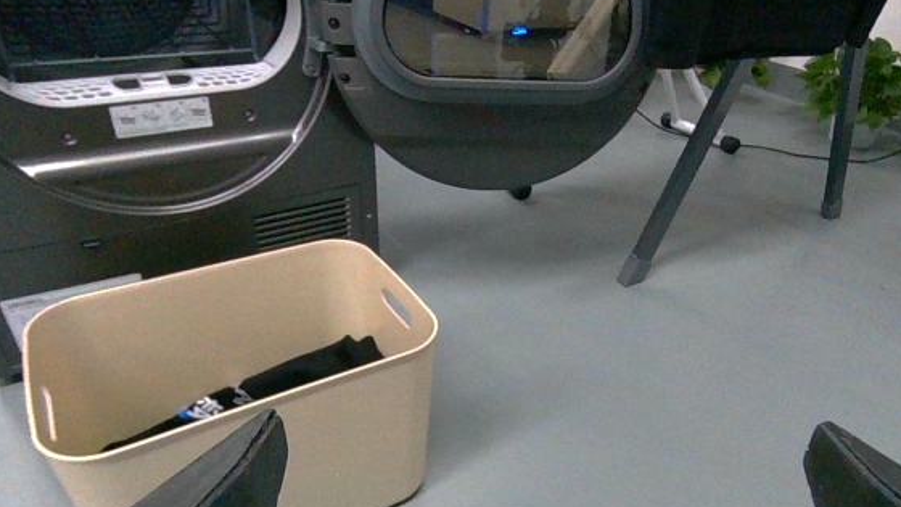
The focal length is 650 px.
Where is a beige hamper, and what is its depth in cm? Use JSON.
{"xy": [316, 404], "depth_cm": 58.5}
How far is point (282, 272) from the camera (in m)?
0.810
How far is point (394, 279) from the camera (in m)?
0.761
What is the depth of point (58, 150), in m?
0.812
